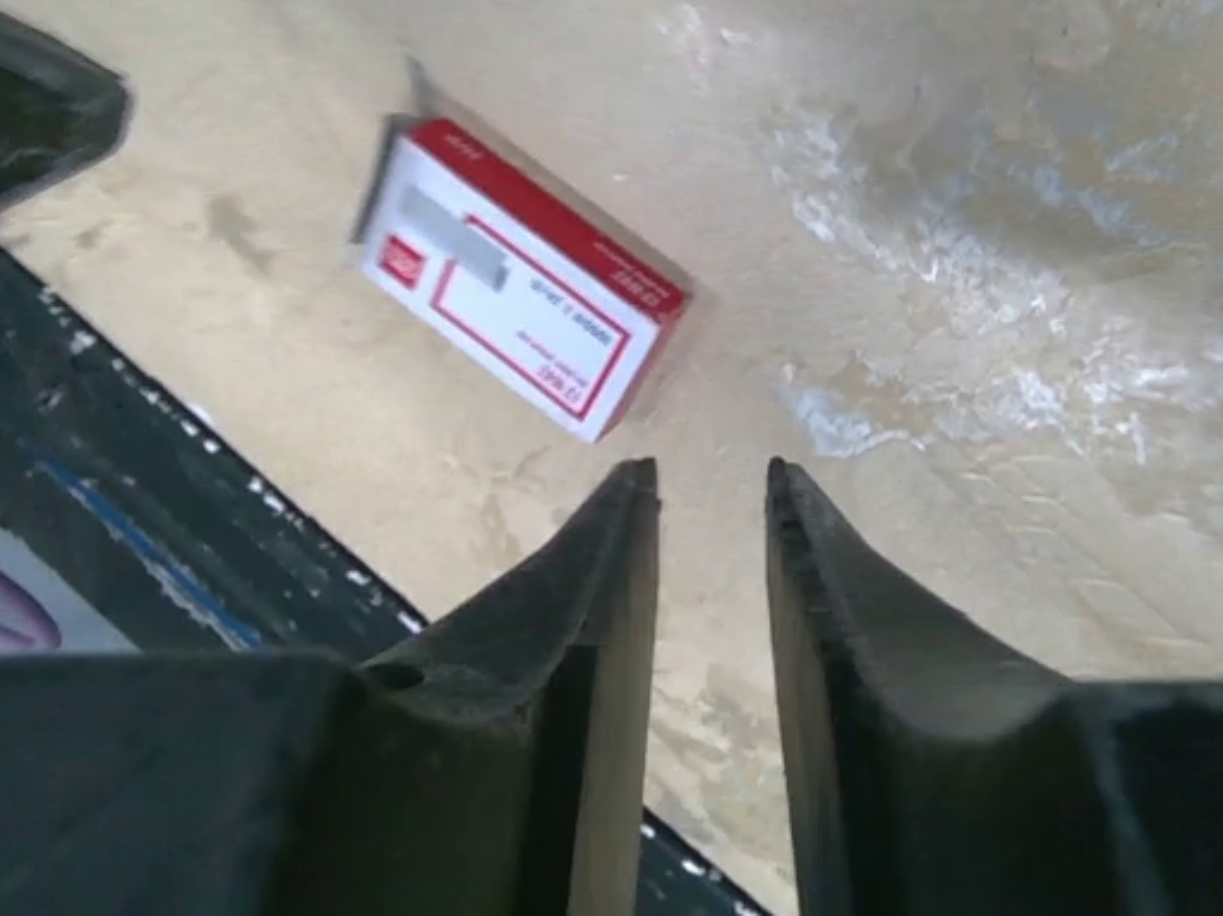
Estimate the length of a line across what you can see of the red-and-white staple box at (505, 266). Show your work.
Real size: about 4.1 cm
Opposite edges: (451, 342), (559, 192)
Apparent size = sqrt((559 - 451)^2 + (342 - 192)^2) = 185 px
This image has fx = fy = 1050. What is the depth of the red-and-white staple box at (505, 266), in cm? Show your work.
Distance from the camera = focal length * real size / apparent size = 1050 * 4.1 / 185 = 23.3 cm
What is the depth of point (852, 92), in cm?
18.6
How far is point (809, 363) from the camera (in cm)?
21.3
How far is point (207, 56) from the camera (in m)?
0.246
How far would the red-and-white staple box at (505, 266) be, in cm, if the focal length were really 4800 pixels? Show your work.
Distance from the camera = focal length * real size / apparent size = 4800 * 4.1 / 185 = 106.4 cm
